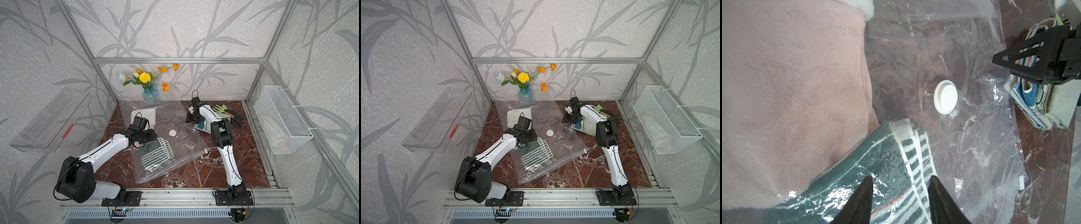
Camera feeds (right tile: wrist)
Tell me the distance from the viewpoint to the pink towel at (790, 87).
10.5 cm.
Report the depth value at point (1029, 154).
34.0 cm.
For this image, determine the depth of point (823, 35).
12.0 cm.
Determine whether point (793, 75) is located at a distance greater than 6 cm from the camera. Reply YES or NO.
YES.
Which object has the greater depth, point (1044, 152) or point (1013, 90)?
Point (1044, 152).
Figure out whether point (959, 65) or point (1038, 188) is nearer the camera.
Point (959, 65).
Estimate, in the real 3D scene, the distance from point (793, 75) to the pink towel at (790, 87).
1.0 cm.
